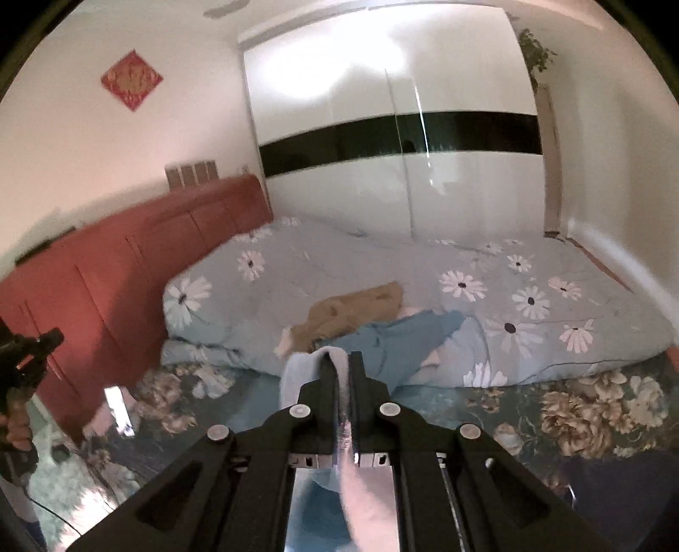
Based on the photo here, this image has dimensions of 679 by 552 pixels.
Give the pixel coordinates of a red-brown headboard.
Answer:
(105, 263)

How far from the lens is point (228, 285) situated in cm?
97.4

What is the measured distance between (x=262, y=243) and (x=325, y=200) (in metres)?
0.783

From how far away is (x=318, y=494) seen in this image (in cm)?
40.8

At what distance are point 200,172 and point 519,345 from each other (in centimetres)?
173.9

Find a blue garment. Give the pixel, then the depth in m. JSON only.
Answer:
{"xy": [381, 344], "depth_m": 0.695}

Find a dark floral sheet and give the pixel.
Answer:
(573, 407)

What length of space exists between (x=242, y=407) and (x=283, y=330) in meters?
0.278

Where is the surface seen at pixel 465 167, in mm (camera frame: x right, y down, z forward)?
(847, -829, 1445)

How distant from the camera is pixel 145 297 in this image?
2.812 ft

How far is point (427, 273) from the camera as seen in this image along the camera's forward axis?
111.7 cm

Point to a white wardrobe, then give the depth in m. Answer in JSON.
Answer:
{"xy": [390, 85], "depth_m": 1.305}

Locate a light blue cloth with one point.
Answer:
(297, 374)

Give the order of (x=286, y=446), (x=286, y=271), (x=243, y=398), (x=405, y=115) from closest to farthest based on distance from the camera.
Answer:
(x=286, y=446) < (x=243, y=398) < (x=286, y=271) < (x=405, y=115)

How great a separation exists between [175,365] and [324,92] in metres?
1.863

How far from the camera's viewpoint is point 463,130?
1.327 metres

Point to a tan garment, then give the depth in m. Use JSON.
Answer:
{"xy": [356, 310], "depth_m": 0.849}

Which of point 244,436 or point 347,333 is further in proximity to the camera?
point 347,333

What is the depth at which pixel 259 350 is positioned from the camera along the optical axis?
30.00 inches

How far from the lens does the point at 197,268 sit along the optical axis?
0.975 m

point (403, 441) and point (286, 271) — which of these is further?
point (286, 271)

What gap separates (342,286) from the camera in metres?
1.139

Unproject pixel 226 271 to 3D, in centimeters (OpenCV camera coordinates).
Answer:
(-46.6, -8.6, 102.0)
